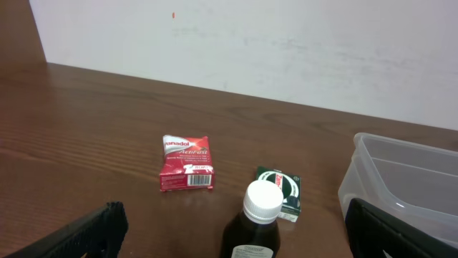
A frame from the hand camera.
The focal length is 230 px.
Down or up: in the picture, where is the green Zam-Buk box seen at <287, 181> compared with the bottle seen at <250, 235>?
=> Up
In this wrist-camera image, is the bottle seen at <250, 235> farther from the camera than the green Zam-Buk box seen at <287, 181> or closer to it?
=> Closer
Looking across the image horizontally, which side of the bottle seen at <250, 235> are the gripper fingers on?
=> Left
